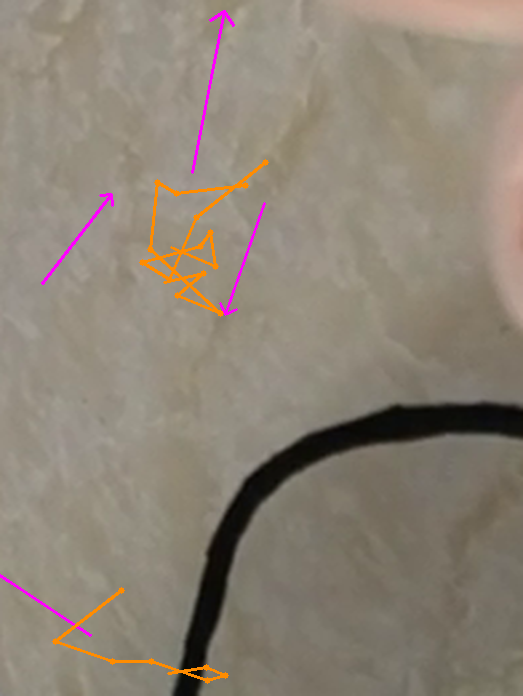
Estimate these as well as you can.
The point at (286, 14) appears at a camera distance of 45 cm.
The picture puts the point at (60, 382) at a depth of 64 cm.
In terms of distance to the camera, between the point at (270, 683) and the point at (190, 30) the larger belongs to the point at (270, 683).
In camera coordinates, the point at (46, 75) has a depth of 56 cm.
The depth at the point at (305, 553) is 56 cm.
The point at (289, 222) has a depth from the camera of 49 cm.
